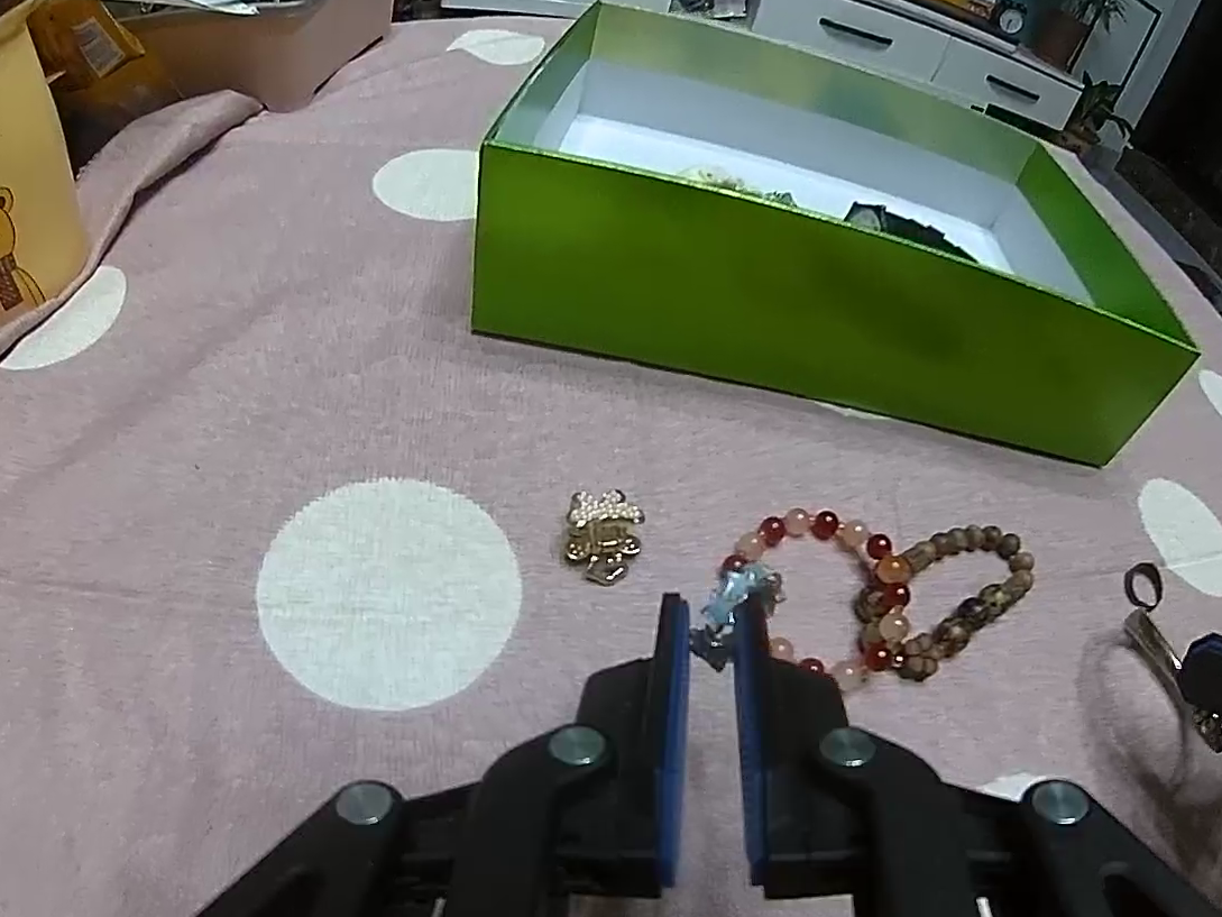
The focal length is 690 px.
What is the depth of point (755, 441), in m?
0.233
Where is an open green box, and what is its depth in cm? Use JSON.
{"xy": [798, 285], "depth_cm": 21.4}
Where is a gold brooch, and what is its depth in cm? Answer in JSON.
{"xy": [603, 534], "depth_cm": 18.0}
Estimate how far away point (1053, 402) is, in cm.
24.8
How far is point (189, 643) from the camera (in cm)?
13.3
